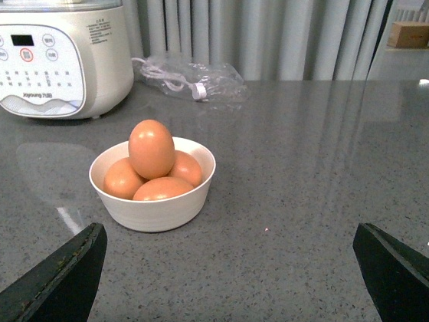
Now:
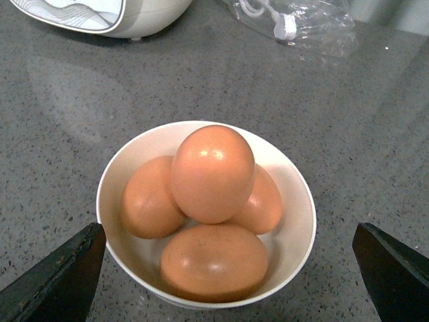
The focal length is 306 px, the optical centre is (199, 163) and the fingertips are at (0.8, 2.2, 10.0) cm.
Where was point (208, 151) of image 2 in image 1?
[143, 134]
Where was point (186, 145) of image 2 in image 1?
[131, 136]
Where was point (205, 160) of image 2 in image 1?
[143, 138]
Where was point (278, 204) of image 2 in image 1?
[199, 170]
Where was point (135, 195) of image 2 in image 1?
[112, 179]
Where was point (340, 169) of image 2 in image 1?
[245, 157]
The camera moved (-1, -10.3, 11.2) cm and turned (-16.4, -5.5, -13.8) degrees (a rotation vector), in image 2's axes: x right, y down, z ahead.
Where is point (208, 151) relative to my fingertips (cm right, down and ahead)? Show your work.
Same point in image 1: (143, 134)
Lens distortion: small
Corrected for the turn = (143, 134) rotated by (16.4, 5.5, 13.8) degrees = (190, 32)
Shift in y = 32 − 151 = -119 px
Pixels from centre = 32 − 163 = -131 px
Depth = (focal length × move down − pixels from centre × move ahead) / shift = (306 × (-10.3) − (-131) × 11.2) / (-119) = (-3151.8 − (-1467.2)) / (-119) = -1684.6 / (-119) = 14.2 cm
Right of the camera = (x − centre x) × depth / focal length = (208 − 199) × 14.2 / 306 = 0.4 cm
Down from the camera = (y − centre y) × depth / focal length = (151 − 163) × 14.2 / 306 = -0.6 cm
Offset = (right, down, depth) − fingertips = (0.4, -0.6, 14.2) − (0.8, 2.2, 10.0) = (-0.4, -2.8, 4.2) cm
Between the fingers? no
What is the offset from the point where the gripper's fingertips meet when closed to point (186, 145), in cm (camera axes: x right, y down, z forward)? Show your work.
Same point in image 1: (131, 136)
Lens distortion: small
Corrected for the turn = (131, 136) rotated by (16.4, 5.5, 13.8) degrees = (177, 31)
Shift in y = 31 − 145 = -114 px
Pixels from centre = 31 − 163 = -132 px
Depth = (focal length × move down − pixels from centre × move ahead) / shift = (306 × (-10.3) − (-132) × 11.2) / (-114) = (-3151.8 − (-1478.4)) / (-114) = -1673.4 / (-114) = 14.7 cm
Right of the camera = (x − centre x) × depth / focal length = (186 − 199) × 14.7 / 306 = -0.6 cm
Down from the camera = (y − centre y) × depth / focal length = (145 − 163) × 14.7 / 306 = -0.9 cm
Offset = (right, down, depth) − fingertips = (-0.6, -0.9, 14.7) − (0.8, 2.2, 10.0) = (-1.4, -3.1, 4.7) cm
Between the fingers? no
